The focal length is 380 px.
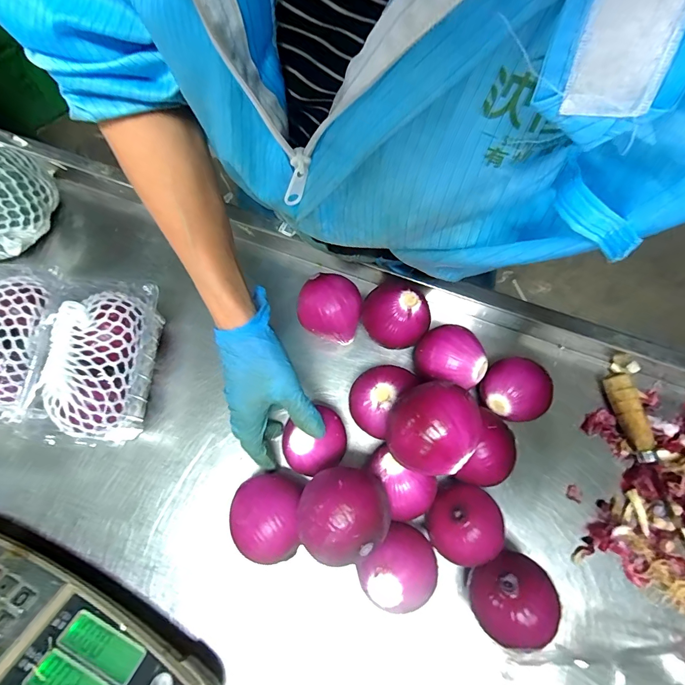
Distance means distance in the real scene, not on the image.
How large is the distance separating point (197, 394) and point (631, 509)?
484 mm

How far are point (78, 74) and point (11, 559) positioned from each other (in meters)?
0.42

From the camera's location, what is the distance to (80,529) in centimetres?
39.5

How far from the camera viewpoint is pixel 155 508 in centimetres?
40.3

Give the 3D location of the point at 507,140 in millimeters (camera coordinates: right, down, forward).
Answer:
(64, -78, 148)

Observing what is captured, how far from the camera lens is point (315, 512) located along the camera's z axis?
1.033 feet

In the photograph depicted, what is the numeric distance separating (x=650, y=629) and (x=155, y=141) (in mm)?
623

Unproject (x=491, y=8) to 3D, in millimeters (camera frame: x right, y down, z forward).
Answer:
(49, -110, 126)

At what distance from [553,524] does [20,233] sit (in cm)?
69.8

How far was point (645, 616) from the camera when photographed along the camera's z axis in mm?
381

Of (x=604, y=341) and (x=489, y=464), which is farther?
(x=604, y=341)

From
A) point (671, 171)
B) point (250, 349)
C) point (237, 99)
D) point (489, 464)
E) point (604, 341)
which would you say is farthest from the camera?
point (604, 341)

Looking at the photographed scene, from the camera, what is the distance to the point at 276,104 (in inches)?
7.23

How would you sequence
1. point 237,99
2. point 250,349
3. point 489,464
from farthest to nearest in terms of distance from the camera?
point 489,464 > point 250,349 > point 237,99

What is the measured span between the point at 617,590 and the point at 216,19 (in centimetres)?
54.8

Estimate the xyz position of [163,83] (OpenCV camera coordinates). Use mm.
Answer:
(-118, -171, 248)

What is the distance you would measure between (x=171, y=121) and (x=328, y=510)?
318 mm

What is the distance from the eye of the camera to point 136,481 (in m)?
0.41

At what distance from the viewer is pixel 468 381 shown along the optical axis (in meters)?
0.39

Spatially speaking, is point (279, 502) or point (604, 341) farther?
point (604, 341)

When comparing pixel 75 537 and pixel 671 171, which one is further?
pixel 75 537

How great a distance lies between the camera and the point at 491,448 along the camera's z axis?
0.36 meters

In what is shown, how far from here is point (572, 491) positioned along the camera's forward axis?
412 millimetres
